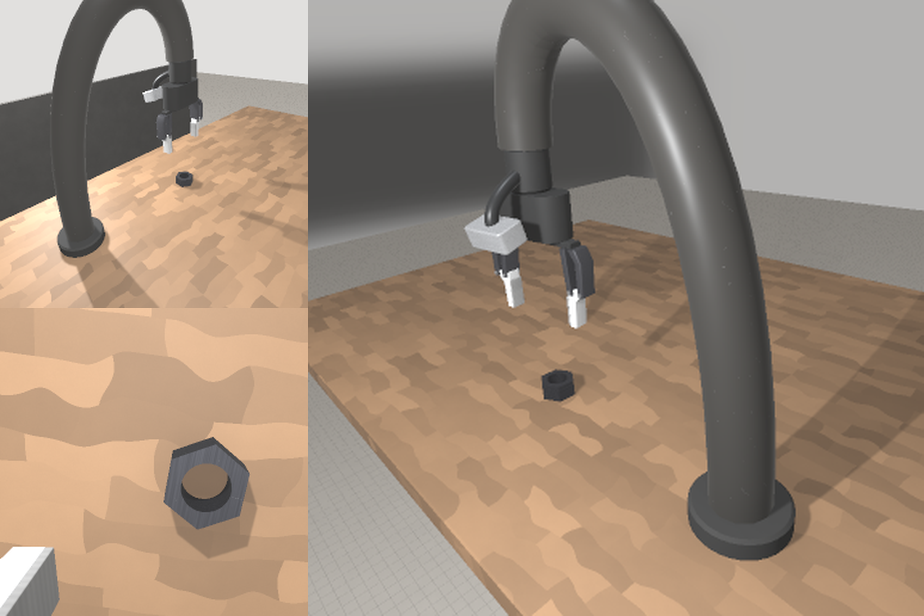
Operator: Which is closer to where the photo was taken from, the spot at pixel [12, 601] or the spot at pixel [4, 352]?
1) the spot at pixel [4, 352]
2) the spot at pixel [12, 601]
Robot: 2)
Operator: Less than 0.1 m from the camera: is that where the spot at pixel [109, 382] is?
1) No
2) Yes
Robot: 1)
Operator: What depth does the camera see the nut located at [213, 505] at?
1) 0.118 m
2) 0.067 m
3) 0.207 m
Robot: 3)
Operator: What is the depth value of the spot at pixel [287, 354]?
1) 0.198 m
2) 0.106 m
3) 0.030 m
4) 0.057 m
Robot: 1)
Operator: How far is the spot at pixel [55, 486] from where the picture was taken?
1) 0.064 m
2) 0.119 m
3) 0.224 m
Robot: 3)
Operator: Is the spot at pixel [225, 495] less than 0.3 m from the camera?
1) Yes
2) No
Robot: 1)
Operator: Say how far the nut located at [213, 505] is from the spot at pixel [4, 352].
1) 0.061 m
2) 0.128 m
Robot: 2)
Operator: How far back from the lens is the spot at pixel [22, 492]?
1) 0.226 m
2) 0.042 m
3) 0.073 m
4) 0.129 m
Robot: 1)
